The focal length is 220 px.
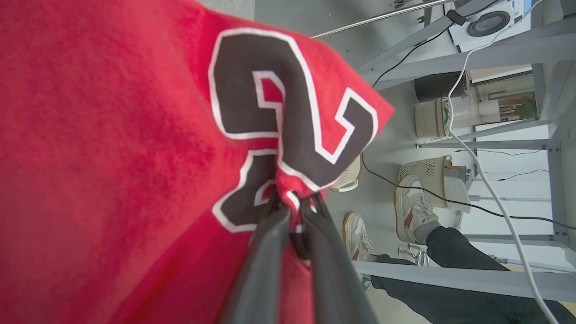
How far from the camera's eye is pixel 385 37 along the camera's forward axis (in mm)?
1554

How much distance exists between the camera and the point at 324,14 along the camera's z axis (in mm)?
1099

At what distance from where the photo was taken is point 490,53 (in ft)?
1.69

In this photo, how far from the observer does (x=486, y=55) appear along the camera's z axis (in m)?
0.52

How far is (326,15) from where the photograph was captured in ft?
3.64
